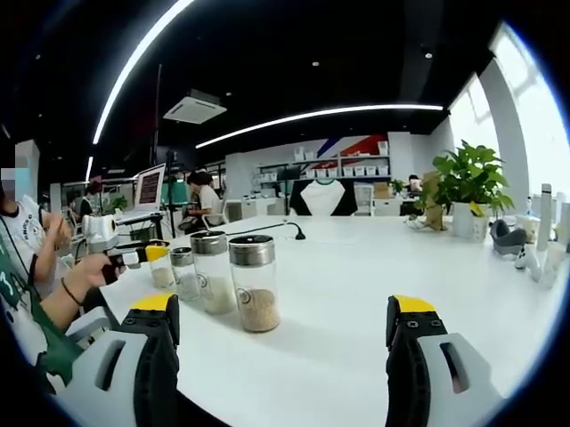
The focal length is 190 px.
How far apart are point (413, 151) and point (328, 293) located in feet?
17.87

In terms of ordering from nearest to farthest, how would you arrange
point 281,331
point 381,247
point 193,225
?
point 281,331, point 381,247, point 193,225

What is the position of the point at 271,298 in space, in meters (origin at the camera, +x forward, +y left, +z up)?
(0.206, 0.014, -0.100)

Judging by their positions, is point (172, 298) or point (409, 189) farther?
point (409, 189)

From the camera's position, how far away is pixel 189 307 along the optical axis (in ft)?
0.83

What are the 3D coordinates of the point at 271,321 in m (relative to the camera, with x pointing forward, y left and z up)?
(0.208, 0.015, -0.135)

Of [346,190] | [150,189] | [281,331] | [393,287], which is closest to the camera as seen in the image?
[281,331]

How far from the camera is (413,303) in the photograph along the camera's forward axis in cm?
8.2

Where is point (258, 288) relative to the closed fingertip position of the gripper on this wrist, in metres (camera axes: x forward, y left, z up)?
(0.069, 0.039, -0.028)

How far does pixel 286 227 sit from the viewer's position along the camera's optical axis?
0.92 metres

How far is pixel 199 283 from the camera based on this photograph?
0.24m

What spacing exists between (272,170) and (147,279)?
5.54 meters

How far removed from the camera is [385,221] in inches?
34.77

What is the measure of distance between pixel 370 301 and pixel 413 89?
3.94 meters

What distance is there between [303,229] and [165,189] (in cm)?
180.4

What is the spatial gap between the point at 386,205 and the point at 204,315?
3.00 m

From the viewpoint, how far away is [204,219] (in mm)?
2160

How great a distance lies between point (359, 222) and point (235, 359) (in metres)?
0.90

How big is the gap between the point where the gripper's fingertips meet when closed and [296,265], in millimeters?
311

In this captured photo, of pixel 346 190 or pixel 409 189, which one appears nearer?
pixel 346 190

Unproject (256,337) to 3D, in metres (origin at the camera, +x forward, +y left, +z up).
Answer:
(0.196, 0.033, -0.154)

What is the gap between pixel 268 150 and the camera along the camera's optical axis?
5.69m

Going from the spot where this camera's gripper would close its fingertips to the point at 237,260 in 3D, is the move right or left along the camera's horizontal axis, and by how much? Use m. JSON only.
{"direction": "left", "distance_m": 0.060}

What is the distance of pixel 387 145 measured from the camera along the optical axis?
14.208 feet

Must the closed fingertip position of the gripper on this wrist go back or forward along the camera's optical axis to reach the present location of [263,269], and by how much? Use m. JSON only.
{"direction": "forward", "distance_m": 0.068}

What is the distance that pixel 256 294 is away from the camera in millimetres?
197
